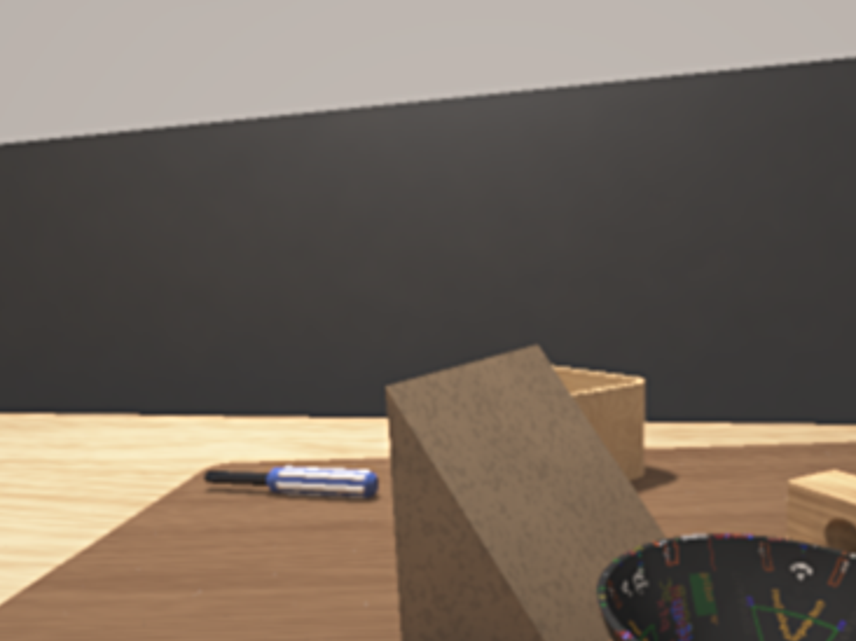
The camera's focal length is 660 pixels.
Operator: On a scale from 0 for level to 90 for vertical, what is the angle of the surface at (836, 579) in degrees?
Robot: 68
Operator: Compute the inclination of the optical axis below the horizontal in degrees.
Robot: 3
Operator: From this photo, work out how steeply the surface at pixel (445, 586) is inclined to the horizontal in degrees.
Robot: 90
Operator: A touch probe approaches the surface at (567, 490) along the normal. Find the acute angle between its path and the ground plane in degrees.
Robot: 35
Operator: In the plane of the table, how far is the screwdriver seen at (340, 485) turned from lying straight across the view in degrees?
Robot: 20
